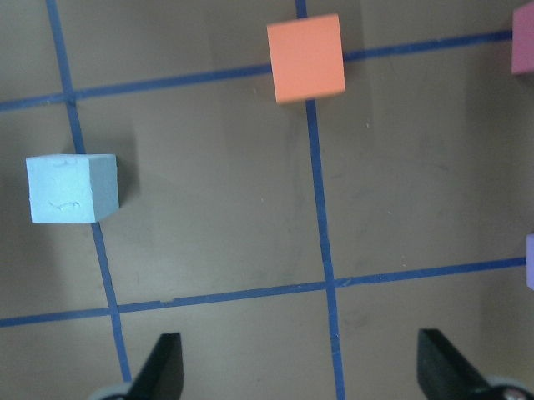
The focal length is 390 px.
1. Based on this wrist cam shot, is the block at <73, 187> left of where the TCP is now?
yes
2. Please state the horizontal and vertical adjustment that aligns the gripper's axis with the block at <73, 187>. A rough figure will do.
left by 0.19 m and up by 0.05 m
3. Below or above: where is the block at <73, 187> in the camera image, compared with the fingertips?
above
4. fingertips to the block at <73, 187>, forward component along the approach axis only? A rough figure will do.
about 0.19 m
